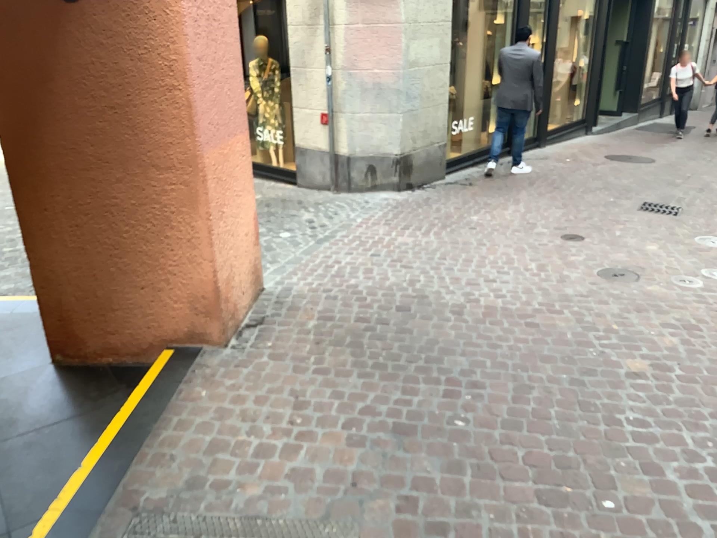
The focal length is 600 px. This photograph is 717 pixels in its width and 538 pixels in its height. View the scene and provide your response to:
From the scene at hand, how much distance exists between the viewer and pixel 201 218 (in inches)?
117

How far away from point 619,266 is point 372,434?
2.83m

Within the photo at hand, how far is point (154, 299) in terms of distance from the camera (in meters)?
3.14

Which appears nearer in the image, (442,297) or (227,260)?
(227,260)

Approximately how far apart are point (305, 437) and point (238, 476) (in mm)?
333

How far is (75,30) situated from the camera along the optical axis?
2.63m

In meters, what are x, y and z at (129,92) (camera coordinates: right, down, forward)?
(-1.01, -0.80, 2.73)

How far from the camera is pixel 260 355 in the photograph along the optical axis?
10.2 ft

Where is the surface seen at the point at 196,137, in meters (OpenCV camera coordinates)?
(-0.73, -0.61, 2.81)

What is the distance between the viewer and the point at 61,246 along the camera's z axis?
120 inches

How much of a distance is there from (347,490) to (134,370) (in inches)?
60.5

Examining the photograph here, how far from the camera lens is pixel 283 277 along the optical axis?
4.22 m

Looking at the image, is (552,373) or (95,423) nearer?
(95,423)

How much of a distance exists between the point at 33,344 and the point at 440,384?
7.75 feet

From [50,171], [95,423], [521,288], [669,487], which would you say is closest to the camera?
[669,487]

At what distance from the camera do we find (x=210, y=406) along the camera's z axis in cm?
263

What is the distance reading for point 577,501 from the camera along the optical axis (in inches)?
82.2

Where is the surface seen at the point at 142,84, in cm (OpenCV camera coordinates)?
(-94, -83, 272)

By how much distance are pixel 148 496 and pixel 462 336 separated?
6.06ft

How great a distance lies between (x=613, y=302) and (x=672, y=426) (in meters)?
1.39

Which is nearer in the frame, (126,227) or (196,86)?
(196,86)

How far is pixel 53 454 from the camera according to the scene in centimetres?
253

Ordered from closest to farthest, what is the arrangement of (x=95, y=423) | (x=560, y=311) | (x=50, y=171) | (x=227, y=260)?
(x=95, y=423) → (x=50, y=171) → (x=227, y=260) → (x=560, y=311)
